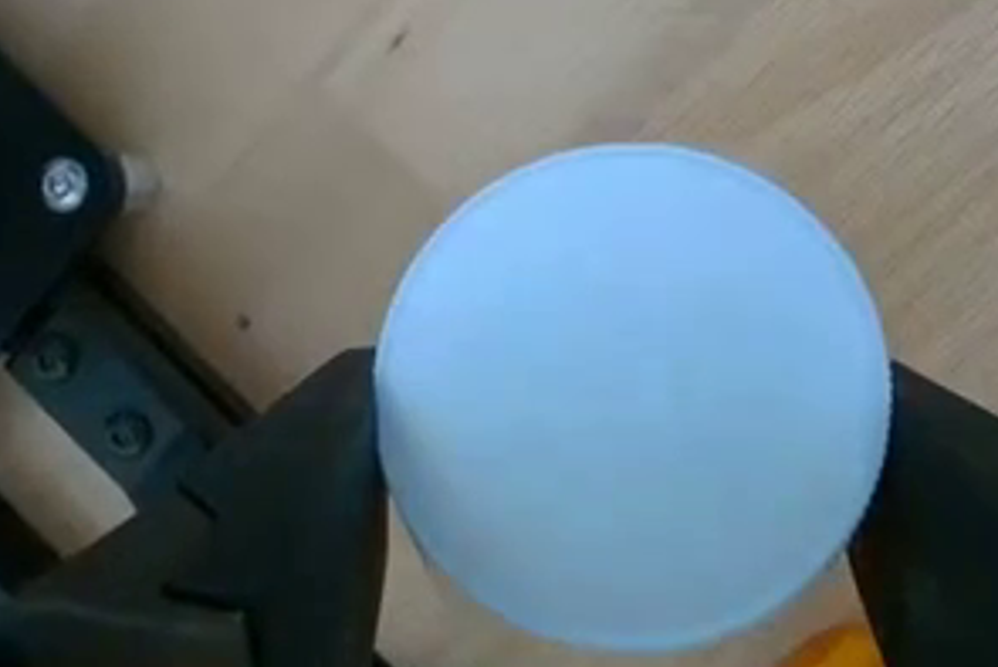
The camera is separated from the white cap at (634, 347) by 9 cm.
The real-world width of the white cap at (634, 347) is close to 4 cm.
